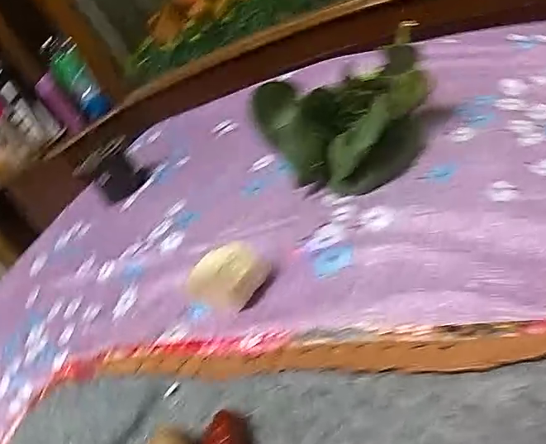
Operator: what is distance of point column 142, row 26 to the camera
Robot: 1493 mm or so.
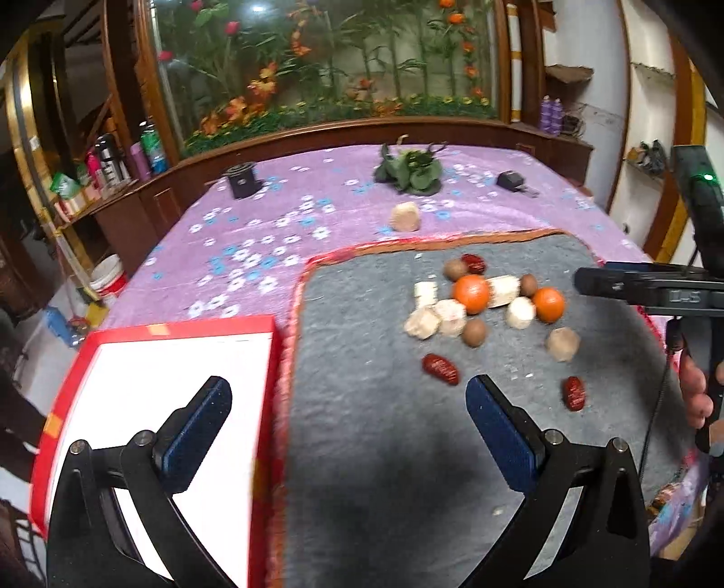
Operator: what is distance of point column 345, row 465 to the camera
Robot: 155 mm or so.
